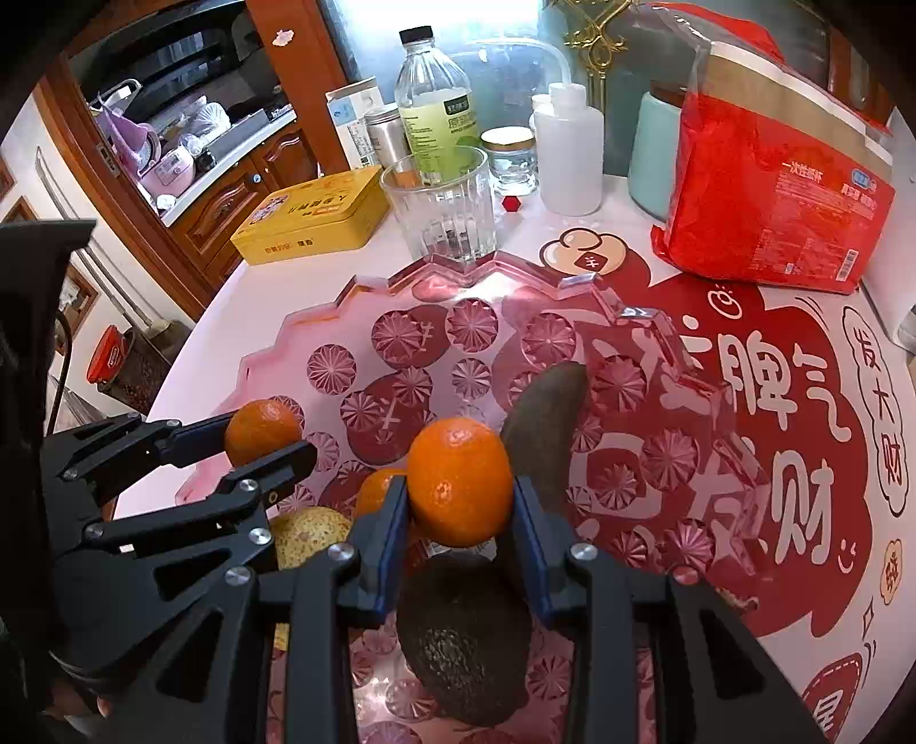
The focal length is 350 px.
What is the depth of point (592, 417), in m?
0.17
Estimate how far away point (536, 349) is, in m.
0.18
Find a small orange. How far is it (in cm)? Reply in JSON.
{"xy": [459, 474], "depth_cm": 10.6}
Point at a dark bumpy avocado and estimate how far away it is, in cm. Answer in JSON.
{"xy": [462, 621], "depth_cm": 11.1}
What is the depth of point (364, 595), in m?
0.07
